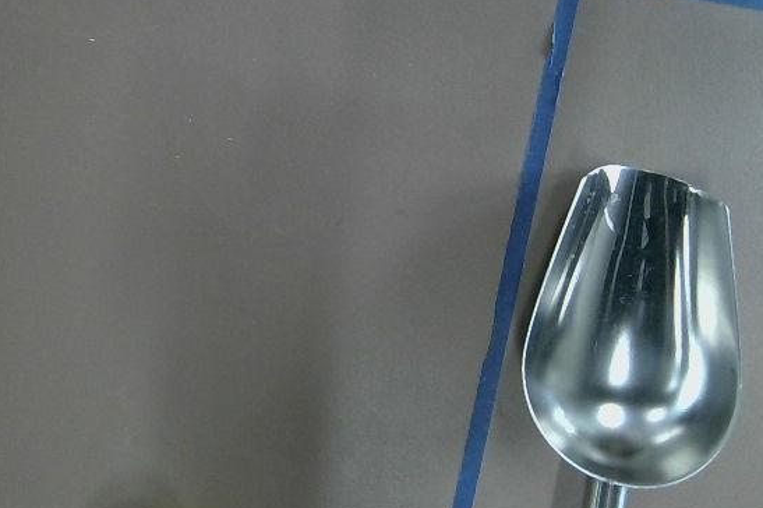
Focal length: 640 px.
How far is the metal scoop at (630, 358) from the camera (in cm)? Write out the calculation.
Real size ≈ 14.9 cm
Opposite edges: (624, 166), (634, 486)
Size in the image = √((634 − 624)² + (486 − 166)²) = 320 px
Distance from the camera = focal length × real size ÷ size in the image = 640 × 14.9 ÷ 320 = 29.8 cm
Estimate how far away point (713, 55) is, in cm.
32.1
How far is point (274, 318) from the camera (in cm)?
34.1
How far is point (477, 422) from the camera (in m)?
0.335
